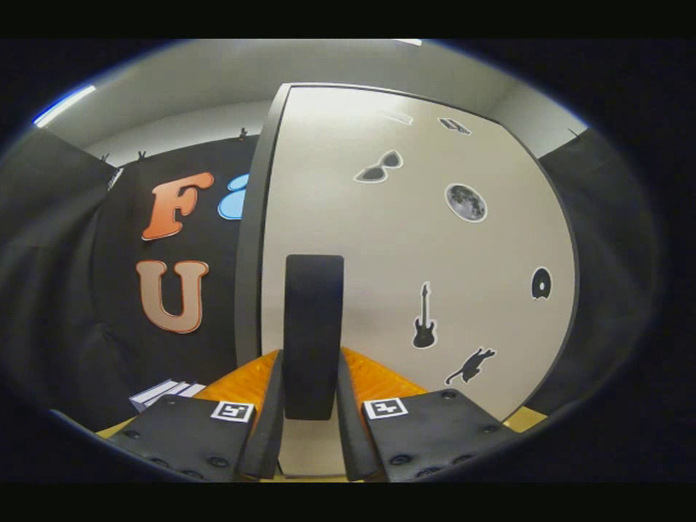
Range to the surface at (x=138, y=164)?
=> Roughly 0.775m
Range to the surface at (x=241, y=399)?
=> Roughly 0.071m
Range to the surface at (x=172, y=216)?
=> Roughly 0.692m
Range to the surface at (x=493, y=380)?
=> Roughly 0.173m
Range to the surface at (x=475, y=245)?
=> Roughly 0.187m
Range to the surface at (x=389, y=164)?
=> Roughly 0.195m
